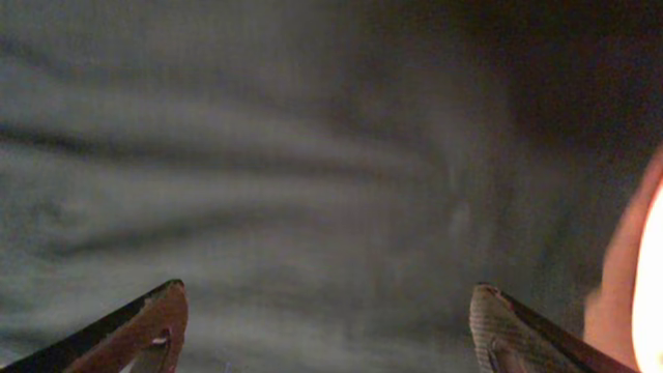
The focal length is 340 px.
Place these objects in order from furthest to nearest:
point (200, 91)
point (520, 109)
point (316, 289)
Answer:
point (316, 289), point (200, 91), point (520, 109)

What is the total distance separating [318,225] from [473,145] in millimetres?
81

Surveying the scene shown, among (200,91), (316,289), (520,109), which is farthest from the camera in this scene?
(316,289)

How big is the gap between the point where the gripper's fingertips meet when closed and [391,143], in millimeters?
81

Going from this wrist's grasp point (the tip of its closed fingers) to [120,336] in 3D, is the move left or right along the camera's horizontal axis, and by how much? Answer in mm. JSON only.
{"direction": "left", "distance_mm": 41}

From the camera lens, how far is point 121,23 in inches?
6.07

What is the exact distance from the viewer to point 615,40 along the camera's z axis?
0.400ft

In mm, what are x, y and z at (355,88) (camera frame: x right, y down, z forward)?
(12, -41, 144)

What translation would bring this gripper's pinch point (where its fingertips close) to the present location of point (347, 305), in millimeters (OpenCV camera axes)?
(11, 30, 86)

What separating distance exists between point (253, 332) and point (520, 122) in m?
0.178

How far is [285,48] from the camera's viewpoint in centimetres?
14.4

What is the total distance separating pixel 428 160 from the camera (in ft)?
0.488

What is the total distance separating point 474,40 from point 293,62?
0.074 m

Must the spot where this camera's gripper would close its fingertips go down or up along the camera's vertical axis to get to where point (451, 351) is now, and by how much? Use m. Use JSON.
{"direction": "down", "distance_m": 0.054}

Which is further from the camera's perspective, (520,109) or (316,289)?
(316,289)

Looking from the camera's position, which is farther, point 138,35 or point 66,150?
point 66,150

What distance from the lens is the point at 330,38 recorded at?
0.140m

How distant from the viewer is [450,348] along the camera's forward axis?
7.01 inches

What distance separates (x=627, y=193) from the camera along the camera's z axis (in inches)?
5.41

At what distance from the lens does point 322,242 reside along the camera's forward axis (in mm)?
172

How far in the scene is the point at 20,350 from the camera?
248mm

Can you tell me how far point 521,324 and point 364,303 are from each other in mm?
114

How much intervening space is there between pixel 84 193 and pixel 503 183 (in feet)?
0.723

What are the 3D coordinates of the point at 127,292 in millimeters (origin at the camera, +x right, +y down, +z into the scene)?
(-125, 67, 208)

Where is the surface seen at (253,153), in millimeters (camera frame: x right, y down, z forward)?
(-36, -15, 163)
